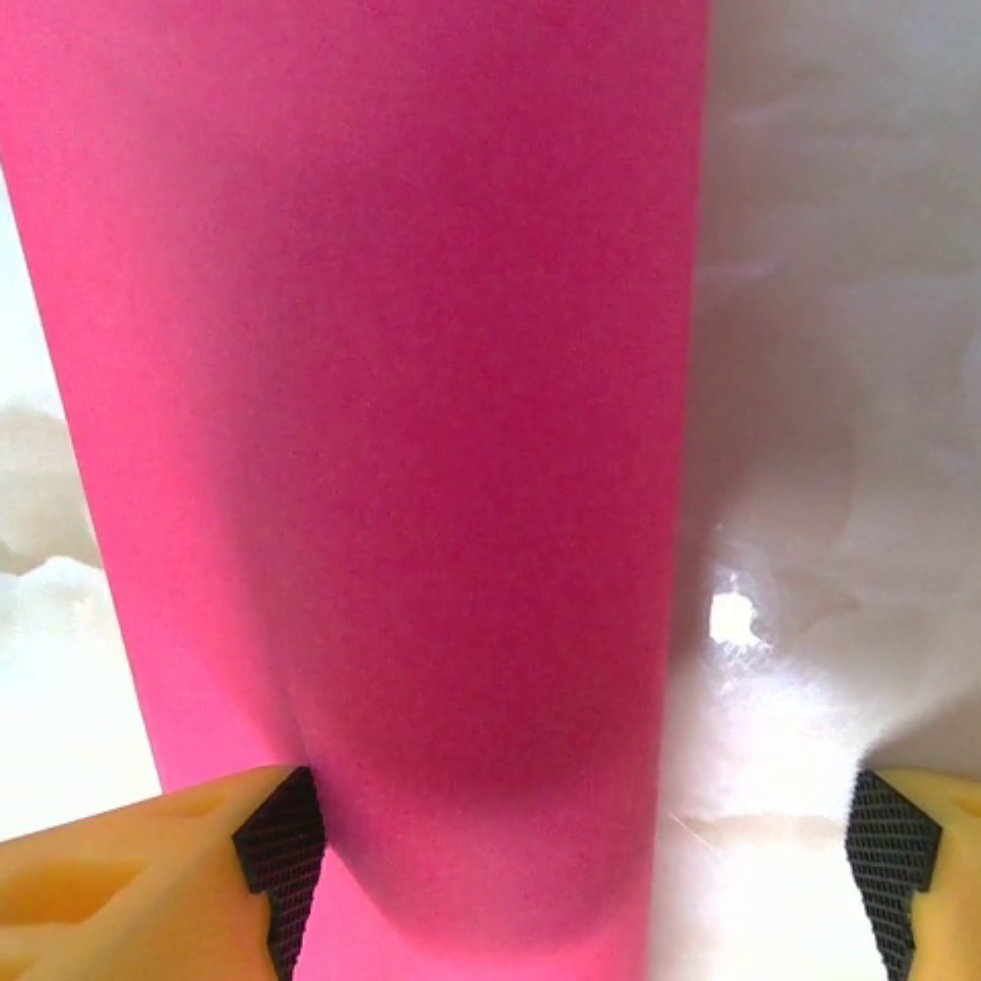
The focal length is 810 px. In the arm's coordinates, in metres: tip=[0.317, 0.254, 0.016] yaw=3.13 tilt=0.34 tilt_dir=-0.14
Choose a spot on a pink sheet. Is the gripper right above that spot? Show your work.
Pink sheet: pixel (356, 254)
Going straight down, the gripper lands at: (608, 768)
Error right in the image ≈ -0.026 m
Error up in the image ≈ 0.061 m
Image right, in the arm's axes = (cos(yaw), sin(yaw)) = (cos(3.13), sin(3.13)) = (-1.000, 0.012)
Image up, in the arm's axes = (-sin(yaw), cos(yaw)) = (-0.012, -1.000)
Move = error right · image right + error up · image up = -0.026 · (-1.000, 0.012) + 0.061 · (-0.012, -1.000) = (0.025, -0.061) m
New position = tip + move = (0.317, 0.254) + (0.025, -0.061) = (0.342, 0.193) m
Distance to move = √(0.025² + (-0.061)²) = 0.066 m
Lined up (within 0.02 m)? 0.066 ≥ 0.02, so no
